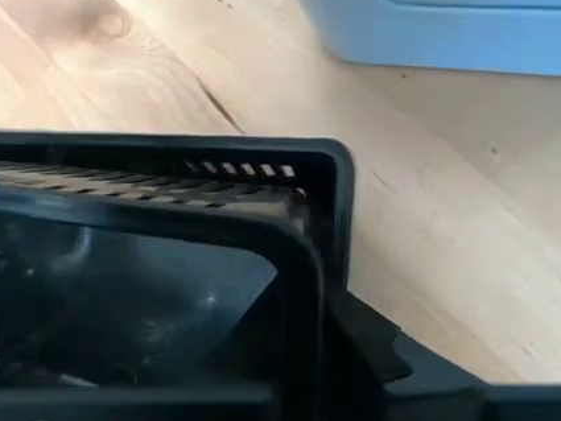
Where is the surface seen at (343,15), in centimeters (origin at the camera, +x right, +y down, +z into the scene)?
(2.1, -6.5, 14.4)

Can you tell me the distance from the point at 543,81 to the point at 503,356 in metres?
0.104

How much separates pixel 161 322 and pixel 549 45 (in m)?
0.170

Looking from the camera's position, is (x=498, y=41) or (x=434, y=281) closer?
(x=498, y=41)

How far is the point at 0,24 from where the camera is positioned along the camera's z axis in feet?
0.767

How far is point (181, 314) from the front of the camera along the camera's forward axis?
16.8 cm

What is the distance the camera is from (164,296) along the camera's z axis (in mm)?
168

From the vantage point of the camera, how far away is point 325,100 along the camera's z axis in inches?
7.23

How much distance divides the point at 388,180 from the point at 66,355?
0.157m

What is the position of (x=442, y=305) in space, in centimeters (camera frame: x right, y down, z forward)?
(6.2, 3.6, 16.4)

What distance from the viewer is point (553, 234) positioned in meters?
0.157

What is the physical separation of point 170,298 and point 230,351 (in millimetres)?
112

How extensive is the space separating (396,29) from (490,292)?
100 mm

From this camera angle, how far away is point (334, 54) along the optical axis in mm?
185

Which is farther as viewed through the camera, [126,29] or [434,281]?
[126,29]

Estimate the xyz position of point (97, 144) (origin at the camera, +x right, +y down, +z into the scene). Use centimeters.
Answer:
(-6.6, -2.4, 15.1)

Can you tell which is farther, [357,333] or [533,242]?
[533,242]

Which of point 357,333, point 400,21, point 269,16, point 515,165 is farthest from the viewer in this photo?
point 269,16

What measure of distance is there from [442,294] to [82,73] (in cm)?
20.1

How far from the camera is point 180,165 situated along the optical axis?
14.5 cm

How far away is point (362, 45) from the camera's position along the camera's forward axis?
163 millimetres

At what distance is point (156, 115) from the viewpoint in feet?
0.667

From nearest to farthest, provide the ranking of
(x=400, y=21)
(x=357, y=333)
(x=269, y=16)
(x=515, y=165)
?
(x=357, y=333)
(x=400, y=21)
(x=515, y=165)
(x=269, y=16)
